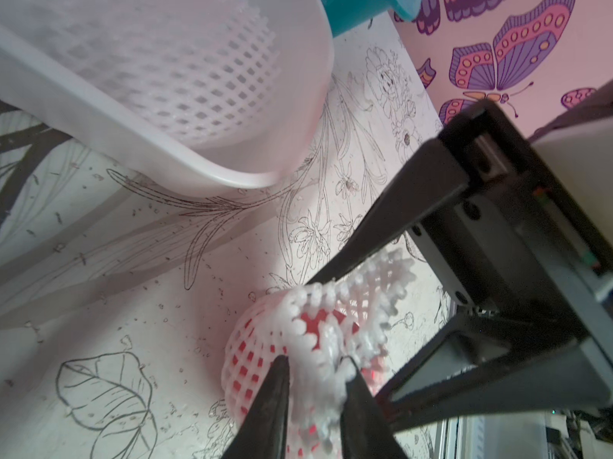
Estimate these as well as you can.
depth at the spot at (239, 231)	0.18 m
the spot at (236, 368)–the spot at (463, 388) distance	0.10 m
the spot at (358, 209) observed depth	0.27 m
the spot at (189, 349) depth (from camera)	0.15 m
